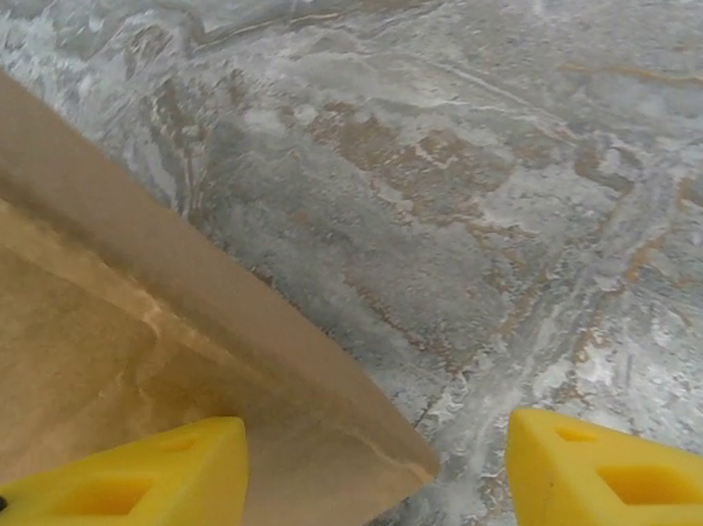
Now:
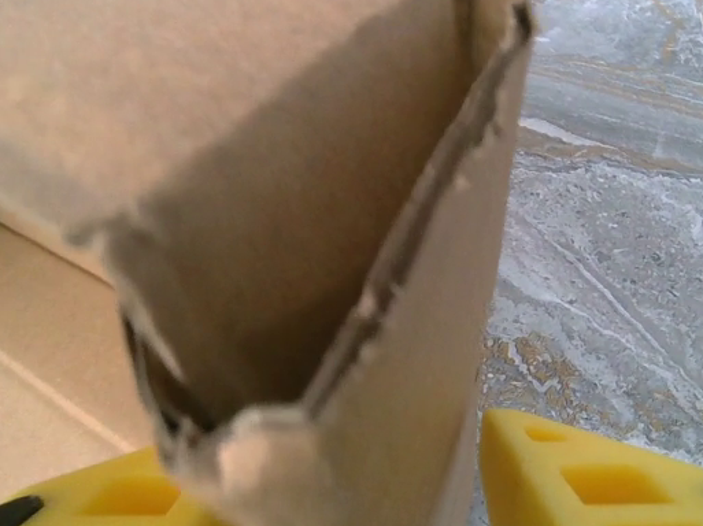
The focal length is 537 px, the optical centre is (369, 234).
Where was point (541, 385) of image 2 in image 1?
[444, 164]
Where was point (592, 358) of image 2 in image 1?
[477, 130]
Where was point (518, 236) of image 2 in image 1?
[408, 69]
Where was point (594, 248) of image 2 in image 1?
[464, 54]
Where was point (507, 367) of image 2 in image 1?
[418, 162]
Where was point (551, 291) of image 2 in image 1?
[439, 97]
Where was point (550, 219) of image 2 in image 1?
[429, 48]
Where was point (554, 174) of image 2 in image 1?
[426, 15]
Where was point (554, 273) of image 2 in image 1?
[439, 84]
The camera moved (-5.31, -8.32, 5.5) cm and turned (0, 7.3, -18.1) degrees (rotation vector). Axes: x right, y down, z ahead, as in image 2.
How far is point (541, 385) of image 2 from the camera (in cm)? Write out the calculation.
Same point in image 1: (444, 164)
Lens distortion: small
With the camera's turn undone = (444, 164) rotated by (0, -7.3, 18.1) degrees = (394, 181)
Parallax in y = 181 - 385 = -204 px
Pixels from centre = 181 - 234 = -53 px
Depth = (focal length * move down - pixels from centre * move ahead) / parallax = (537 * (-8.32) - (-53) * 5.5) / (-204) = (-4467.84 - (-291.5)) / (-204) = -4176.34 / (-204) = 20.5 cm
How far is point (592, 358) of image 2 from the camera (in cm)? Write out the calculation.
Same point in image 1: (477, 130)
Lens distortion: small
With the camera's turn undone = (477, 130) rotated by (0, -7.3, 18.1) degrees = (435, 159)
Parallax in y = 159 - 358 = -199 px
Pixels from centre = 159 - 234 = -75 px
Depth = (focal length * move down - pixels from centre * move ahead) / parallax = (537 * (-8.32) - (-75) * 5.5) / (-199) = (-4467.84 - (-412.5)) / (-199) = -4055.34 / (-199) = 20.4 cm
